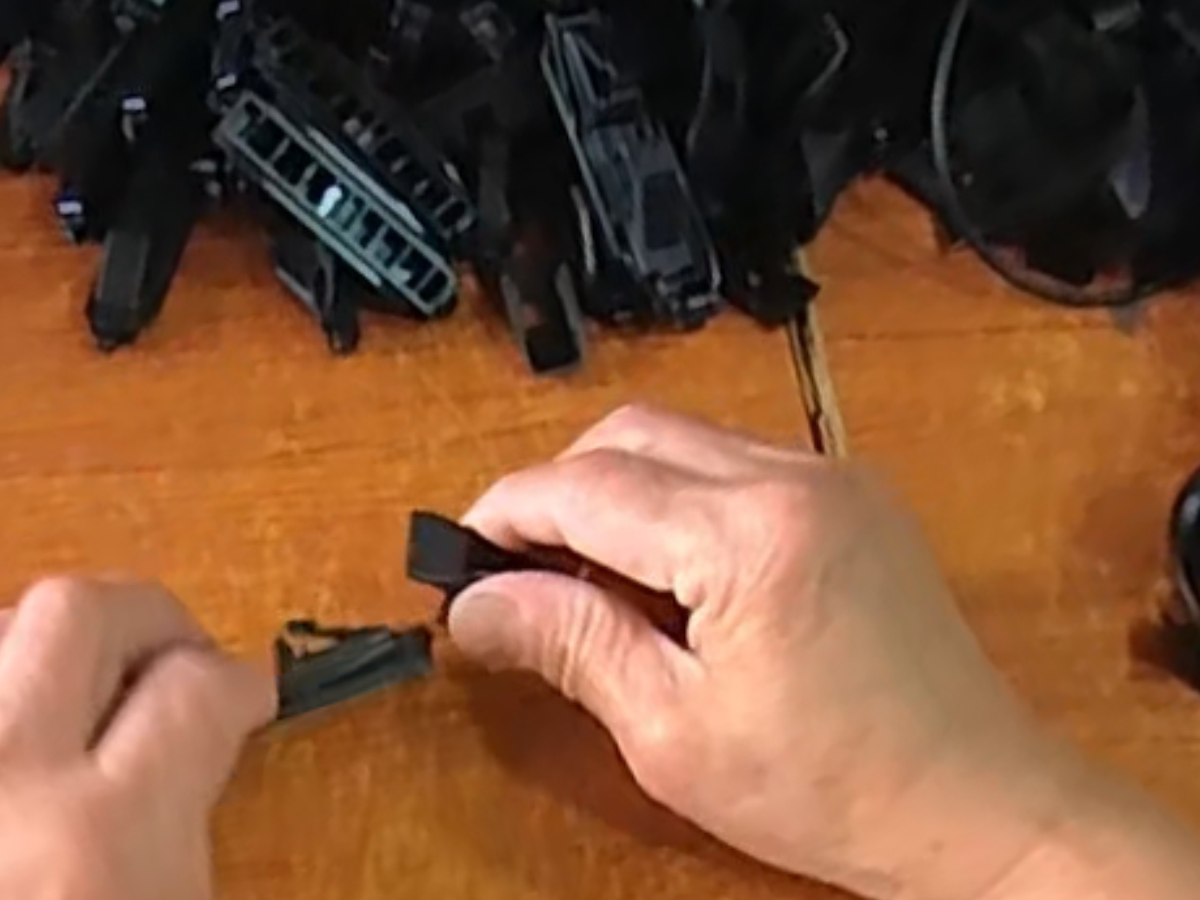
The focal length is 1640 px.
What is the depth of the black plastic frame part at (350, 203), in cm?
42.9
